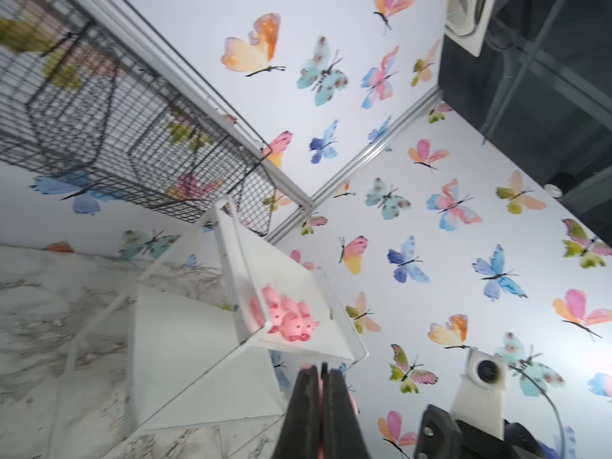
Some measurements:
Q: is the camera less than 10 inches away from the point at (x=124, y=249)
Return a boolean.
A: false
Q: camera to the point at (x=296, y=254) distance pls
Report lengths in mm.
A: 911 millimetres
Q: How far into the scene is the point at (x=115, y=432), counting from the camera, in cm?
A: 40.6 centimetres
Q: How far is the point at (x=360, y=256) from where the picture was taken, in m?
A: 0.828 metres
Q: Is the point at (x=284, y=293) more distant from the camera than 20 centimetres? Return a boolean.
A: true
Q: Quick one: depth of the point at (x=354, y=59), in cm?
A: 56.0 centimetres
